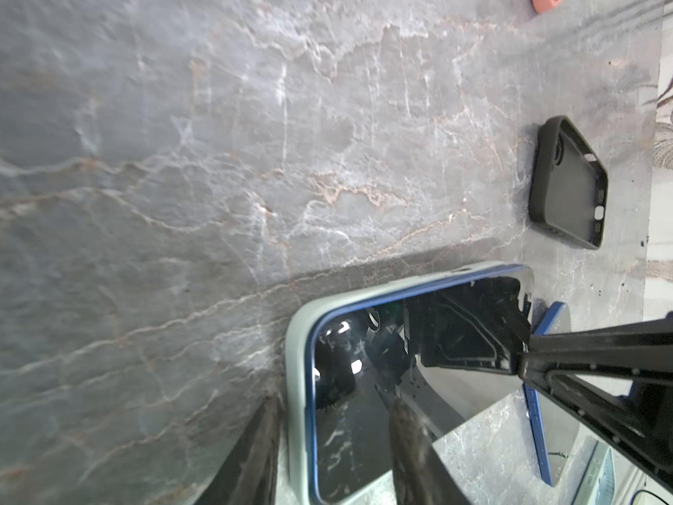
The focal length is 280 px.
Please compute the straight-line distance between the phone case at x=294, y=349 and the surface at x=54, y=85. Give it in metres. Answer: Around 0.088 metres.
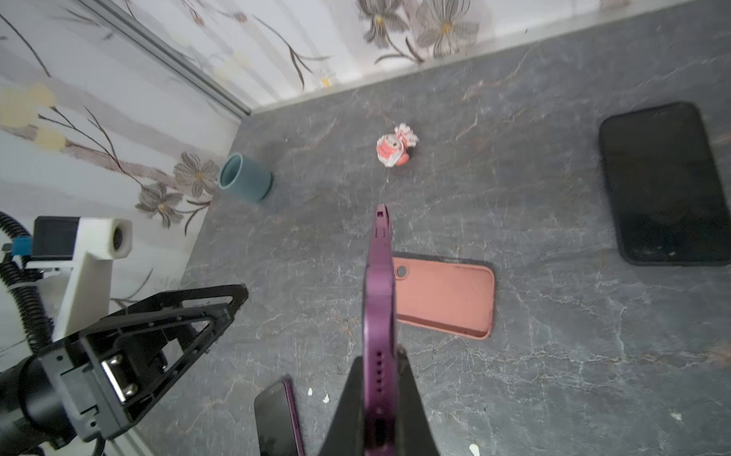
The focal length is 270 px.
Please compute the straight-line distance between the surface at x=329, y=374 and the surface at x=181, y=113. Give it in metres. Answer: Around 0.679 metres.
